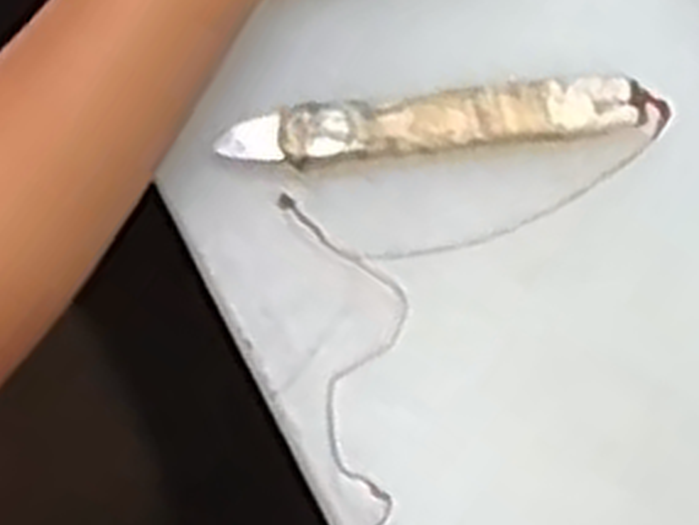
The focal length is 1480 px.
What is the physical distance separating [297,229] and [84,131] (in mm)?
89

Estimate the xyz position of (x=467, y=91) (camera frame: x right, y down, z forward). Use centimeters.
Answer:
(4.6, -6.7, 58.4)

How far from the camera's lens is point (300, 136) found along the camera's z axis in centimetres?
57.1

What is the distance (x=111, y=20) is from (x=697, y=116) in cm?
22.8

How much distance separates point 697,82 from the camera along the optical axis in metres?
0.591

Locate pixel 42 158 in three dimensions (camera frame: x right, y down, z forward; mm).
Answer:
(-106, -36, 516)

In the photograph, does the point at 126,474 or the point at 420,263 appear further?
the point at 126,474

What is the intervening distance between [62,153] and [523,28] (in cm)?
20.4

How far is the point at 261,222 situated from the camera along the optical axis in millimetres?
567

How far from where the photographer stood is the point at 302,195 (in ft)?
1.866

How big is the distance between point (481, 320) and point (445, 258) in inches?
1.17

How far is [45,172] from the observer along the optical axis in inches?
20.22

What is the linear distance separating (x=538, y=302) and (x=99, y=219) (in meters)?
0.162

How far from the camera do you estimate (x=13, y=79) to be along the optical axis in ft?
1.722

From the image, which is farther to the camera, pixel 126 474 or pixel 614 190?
pixel 126 474

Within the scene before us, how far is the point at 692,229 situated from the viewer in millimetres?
550

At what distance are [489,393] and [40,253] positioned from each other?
0.164 metres

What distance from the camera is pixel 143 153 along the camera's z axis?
0.547m

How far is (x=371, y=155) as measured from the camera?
0.568 metres

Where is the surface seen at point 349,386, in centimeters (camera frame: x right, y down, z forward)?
(0.0, 4.5, 53.6)
